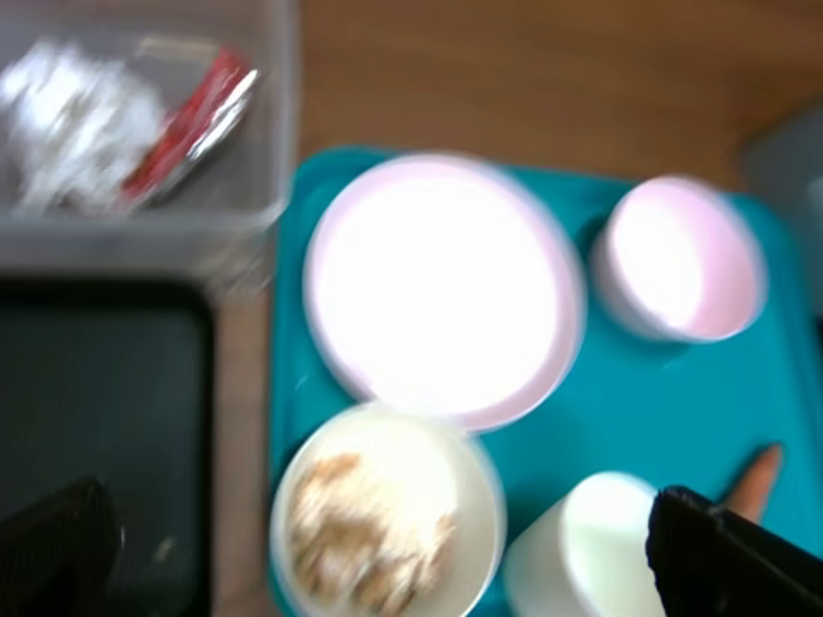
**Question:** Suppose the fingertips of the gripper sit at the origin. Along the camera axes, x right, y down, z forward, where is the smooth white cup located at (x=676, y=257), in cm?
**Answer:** (22.7, -7.4, 33.6)

